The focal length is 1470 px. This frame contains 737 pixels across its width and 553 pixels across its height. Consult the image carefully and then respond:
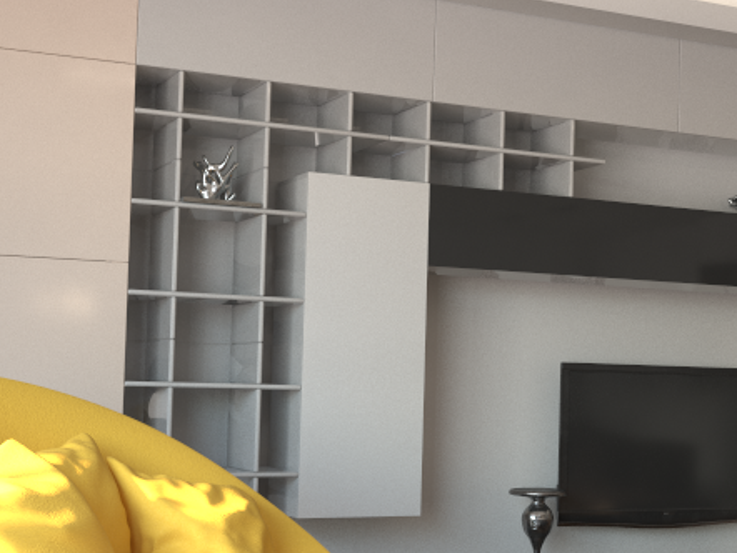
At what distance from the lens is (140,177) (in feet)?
18.6

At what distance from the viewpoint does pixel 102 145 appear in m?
5.25

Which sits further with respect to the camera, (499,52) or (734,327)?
(734,327)

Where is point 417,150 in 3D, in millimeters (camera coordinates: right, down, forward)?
(197, -492, 5781)

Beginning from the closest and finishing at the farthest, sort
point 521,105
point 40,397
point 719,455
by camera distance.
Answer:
point 40,397 < point 521,105 < point 719,455

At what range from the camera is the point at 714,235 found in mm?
6177

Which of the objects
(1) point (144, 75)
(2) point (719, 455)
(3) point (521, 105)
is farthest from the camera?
(2) point (719, 455)

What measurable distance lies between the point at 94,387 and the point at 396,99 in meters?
1.58

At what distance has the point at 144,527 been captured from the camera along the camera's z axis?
12.1 feet

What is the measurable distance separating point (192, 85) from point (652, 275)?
2007 millimetres

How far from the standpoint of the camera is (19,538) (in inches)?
121

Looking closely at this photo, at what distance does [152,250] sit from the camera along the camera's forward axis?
5.61 metres

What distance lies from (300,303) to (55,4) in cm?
135

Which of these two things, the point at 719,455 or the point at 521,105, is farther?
the point at 719,455

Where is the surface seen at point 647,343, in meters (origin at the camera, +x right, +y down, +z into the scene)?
(1.25, 0.30, 6.47)

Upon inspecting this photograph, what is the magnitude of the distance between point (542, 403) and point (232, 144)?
1.71 m

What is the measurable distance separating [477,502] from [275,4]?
86.1 inches

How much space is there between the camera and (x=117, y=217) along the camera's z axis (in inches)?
207

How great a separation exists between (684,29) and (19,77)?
2.64 metres

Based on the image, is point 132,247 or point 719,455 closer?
point 132,247

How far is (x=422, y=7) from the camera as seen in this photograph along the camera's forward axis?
573cm

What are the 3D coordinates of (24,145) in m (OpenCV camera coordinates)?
(-1.15, -0.44, 5.16)

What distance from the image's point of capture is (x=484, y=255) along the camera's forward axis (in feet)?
18.9
